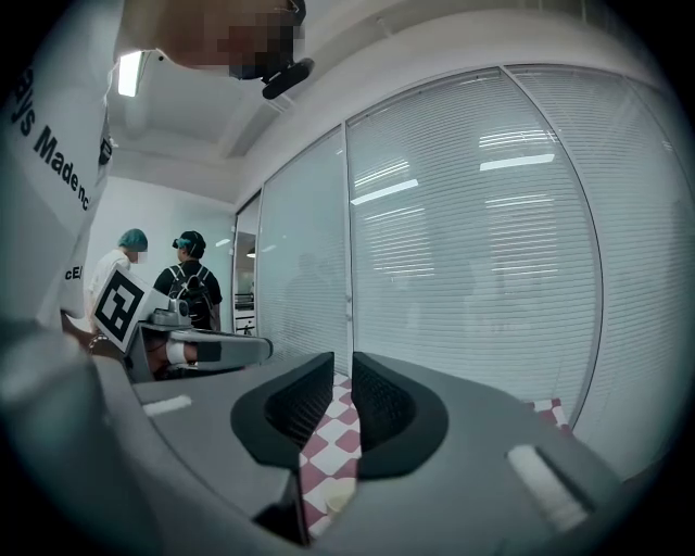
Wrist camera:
From this vantage point, how far off is the spot at (447, 305)? Use cm. Digits only.
=> 55
So how far away from us is the spot at (377, 154) in this picture? Use cm. Digits only.
=> 76
Seen from the camera, which is farther off, the spot at (488, 363) or the spot at (378, 253)?
=> spot at (378, 253)
